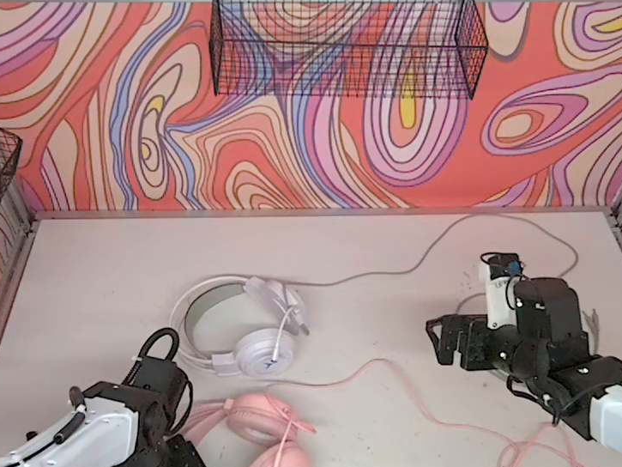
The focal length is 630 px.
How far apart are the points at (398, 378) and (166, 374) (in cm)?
40.8
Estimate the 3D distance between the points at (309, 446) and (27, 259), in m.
0.635
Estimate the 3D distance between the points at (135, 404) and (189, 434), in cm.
27.3
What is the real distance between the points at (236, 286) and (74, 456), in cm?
56.3
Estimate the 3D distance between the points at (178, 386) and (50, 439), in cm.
25.1
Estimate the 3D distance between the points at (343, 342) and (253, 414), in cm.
24.7
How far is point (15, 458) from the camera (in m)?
0.502
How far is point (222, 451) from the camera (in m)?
0.923
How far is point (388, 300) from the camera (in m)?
1.115
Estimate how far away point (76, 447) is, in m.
0.545
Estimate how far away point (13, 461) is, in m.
0.496
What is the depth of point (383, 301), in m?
1.131
